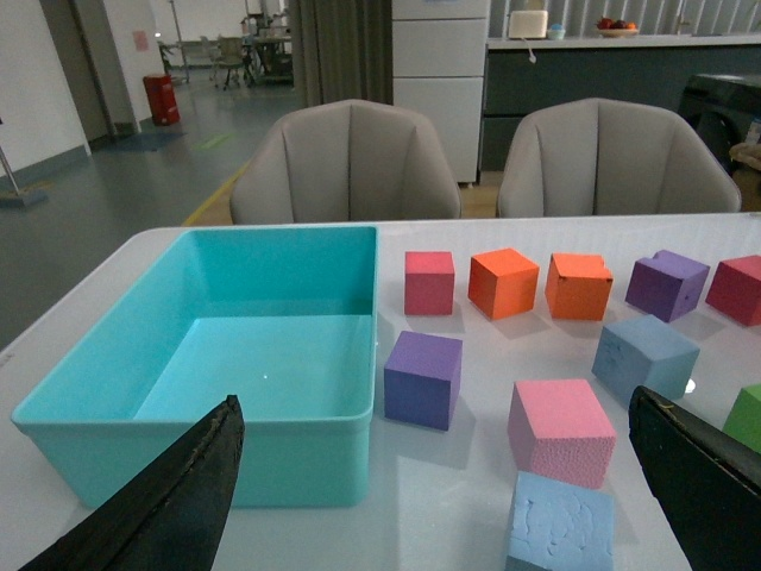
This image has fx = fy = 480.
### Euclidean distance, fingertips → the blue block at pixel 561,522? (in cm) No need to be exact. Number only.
23

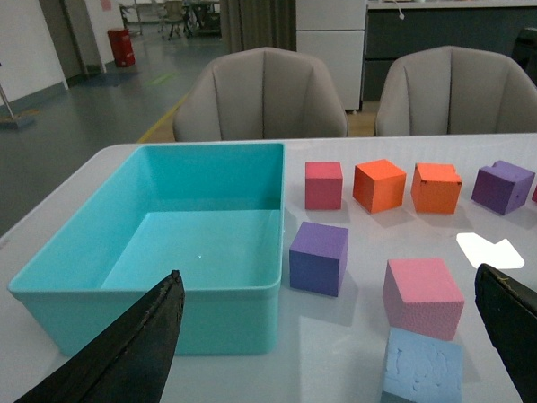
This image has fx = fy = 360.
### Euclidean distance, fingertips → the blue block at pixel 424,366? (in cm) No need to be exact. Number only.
23

